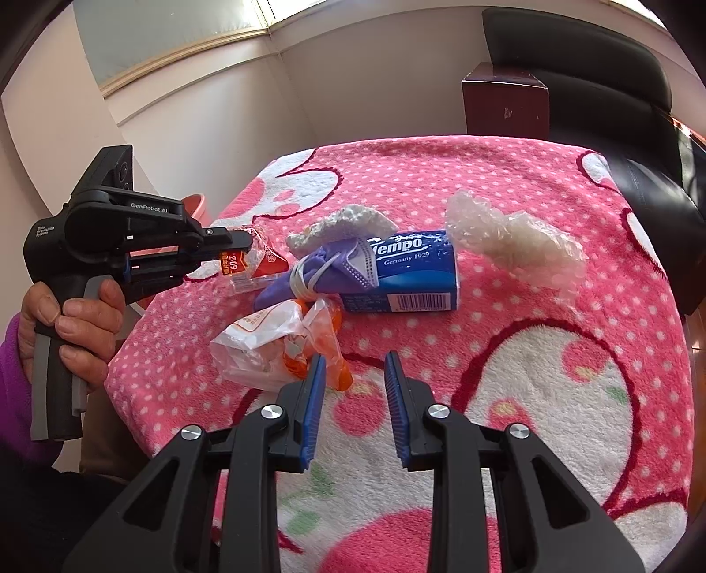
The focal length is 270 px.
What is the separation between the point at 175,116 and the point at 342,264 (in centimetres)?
108.8

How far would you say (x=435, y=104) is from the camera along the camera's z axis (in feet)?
3.32

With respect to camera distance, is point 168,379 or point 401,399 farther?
point 168,379

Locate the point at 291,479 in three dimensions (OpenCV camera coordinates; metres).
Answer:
(-0.033, 0.100, 0.116)

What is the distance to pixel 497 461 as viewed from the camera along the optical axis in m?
0.06

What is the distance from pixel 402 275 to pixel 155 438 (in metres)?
0.21

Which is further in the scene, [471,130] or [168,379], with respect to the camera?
[471,130]

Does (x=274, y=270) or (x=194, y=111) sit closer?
(x=274, y=270)

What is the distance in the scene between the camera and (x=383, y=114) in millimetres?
1160

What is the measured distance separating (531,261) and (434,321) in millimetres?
71

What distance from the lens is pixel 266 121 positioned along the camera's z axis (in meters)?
1.10

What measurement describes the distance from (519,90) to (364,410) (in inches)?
22.72

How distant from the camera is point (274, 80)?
104.8cm

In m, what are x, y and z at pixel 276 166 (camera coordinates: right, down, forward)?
(-0.125, -0.199, 0.394)

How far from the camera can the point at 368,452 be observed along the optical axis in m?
0.12

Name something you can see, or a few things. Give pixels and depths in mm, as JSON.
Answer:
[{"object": "tissue pack", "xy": [410, 273], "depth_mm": 158}]

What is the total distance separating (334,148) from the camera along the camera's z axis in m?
0.37

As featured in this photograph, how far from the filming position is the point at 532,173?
22.7cm
